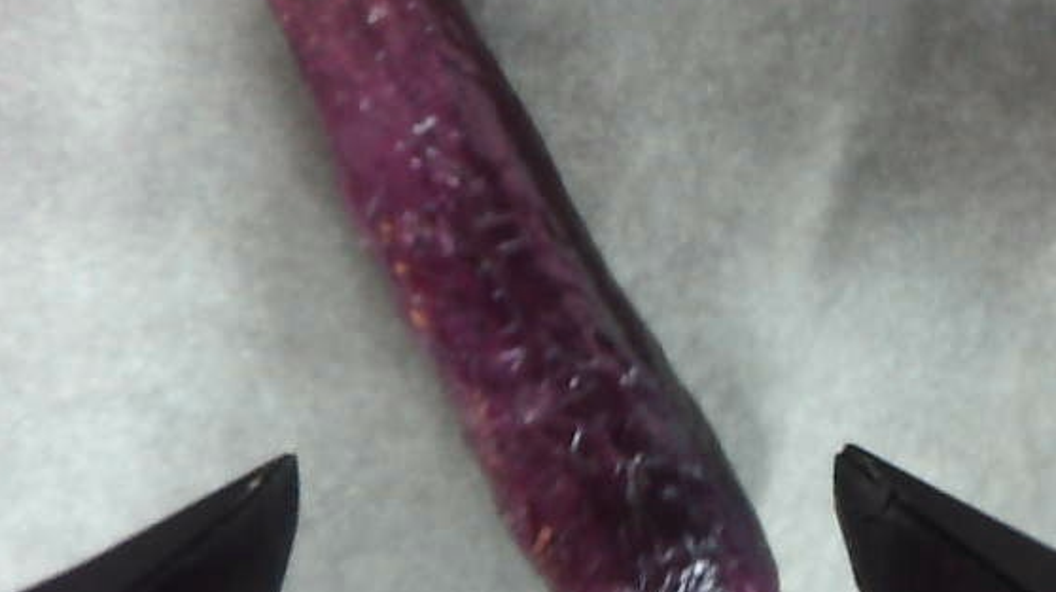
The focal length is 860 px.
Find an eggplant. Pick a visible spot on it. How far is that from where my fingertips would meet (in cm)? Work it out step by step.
Where the fingertips would meet: at (570, 477), depth ~ 13.3 cm
Eggplant: at (519, 303), depth ~ 14.3 cm
Ahead = object depth - fingertip depth = 14.3 - 13.3 = 1.0 cm
Right of the fingertips ~ -0.8 cm
Down from the fingertips ~ -2.7 cm
Distance = sqrt(ahead**2 + right**2 + down**2) = sqrt(1.0**2 + (-0.8)**2 + (-2.7)**2) = 3.0 cm
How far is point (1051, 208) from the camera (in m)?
0.177
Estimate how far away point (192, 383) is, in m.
0.177
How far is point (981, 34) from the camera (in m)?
0.169
